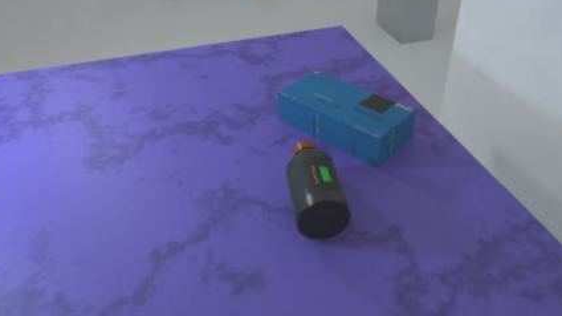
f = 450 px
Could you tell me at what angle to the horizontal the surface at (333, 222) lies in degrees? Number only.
90
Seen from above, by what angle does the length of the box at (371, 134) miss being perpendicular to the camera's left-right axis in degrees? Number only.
42
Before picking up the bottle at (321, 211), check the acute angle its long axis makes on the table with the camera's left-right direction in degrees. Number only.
83
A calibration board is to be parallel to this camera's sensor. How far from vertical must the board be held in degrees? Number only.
38
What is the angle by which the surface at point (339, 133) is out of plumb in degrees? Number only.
0
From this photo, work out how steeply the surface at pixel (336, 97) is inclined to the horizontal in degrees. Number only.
0
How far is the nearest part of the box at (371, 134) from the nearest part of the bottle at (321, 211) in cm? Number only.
4
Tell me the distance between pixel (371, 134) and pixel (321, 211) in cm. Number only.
14
